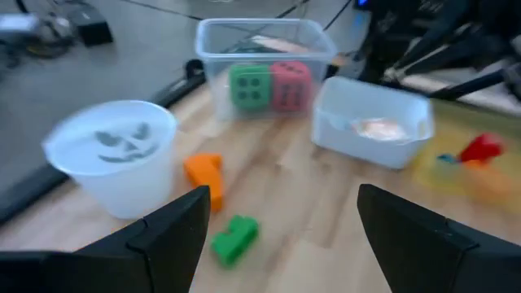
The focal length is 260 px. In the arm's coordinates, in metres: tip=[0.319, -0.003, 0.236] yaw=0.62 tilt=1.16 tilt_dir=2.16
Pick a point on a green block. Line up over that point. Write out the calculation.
Green block: pixel (232, 241)
Where the gripper would land: below the picture
Error right in the picture ≈ -0.036 m
Error up in the picture ≈ 0.092 m
Picture right, in the arm's axes = (cos(yaw), sin(yaw)) = (cos(0.62), sin(0.62)) = (0.814, 0.581)
Picture up, in the arm's axes = (-sin(yaw), cos(yaw)) = (-0.581, 0.814)
Move = error right × picture right + error up × picture up = -0.036 × (0.814, 0.581) + 0.092 × (-0.581, 0.814) = (-0.083, 0.054) m
Target = tip + move = (0.319, -0.003) + (-0.083, 0.054) = (0.236, 0.051) m
Distance to move = √((-0.083)² + 0.054²) = 0.099 m
Already lined up (within 0.02 m)? 0.099 ≥ 0.02, so no
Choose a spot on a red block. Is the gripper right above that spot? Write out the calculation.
Red block: pixel (291, 77)
Where the gripper would land: below the picture
Error right in the picture ≈ 0.053 m
Error up in the picture ≈ 0.385 m
Picture right, in the arm's axes = (cos(yaw), sin(yaw)) = (cos(0.62), sin(0.62)) = (0.814, 0.581)
Picture up, in the arm's axes = (-sin(yaw), cos(yaw)) = (-0.581, 0.814)
Move = error right × picture right + error up × picture up = 0.053 × (0.814, 0.581) + 0.385 × (-0.581, 0.814) = (-0.181, 0.344) m
Target = tip + move = (0.319, -0.003) + (-0.181, 0.344) = (0.138, 0.341) m
Distance to move = √((-0.181)² + 0.344²) = 0.389 m
Lined up (within 0.02 m)? 0.389 ≥ 0.02, so no
